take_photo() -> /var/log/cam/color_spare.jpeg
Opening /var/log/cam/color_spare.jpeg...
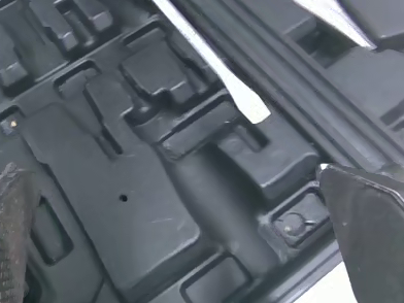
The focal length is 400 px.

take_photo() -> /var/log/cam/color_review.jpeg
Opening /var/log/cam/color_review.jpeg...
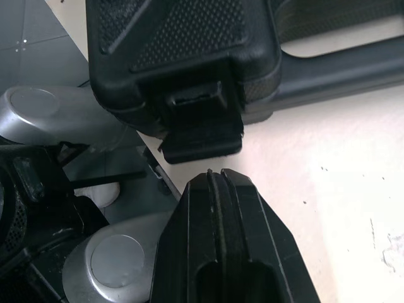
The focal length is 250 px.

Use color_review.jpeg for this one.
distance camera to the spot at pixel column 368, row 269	12.0 cm
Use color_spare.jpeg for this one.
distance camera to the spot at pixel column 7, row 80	18.6 cm
